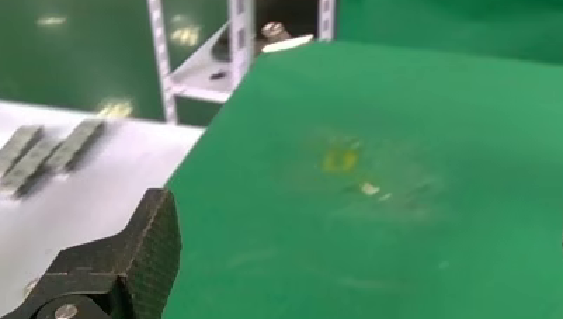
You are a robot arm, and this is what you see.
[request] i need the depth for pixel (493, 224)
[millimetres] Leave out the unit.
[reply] 548
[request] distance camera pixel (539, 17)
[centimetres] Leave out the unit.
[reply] 119.4
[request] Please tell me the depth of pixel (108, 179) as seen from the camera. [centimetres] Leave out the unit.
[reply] 77.1
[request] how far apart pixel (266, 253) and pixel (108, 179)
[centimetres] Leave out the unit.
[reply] 32.4
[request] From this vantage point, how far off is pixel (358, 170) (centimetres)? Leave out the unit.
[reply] 61.2
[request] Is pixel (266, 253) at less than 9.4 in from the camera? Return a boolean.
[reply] False
